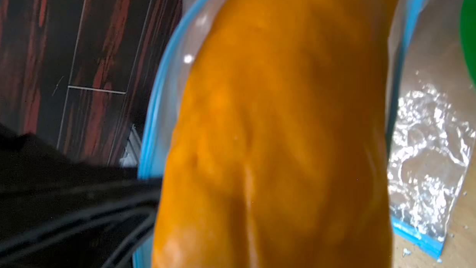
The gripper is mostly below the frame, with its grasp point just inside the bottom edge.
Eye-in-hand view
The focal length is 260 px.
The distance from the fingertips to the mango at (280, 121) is 0.057 m.
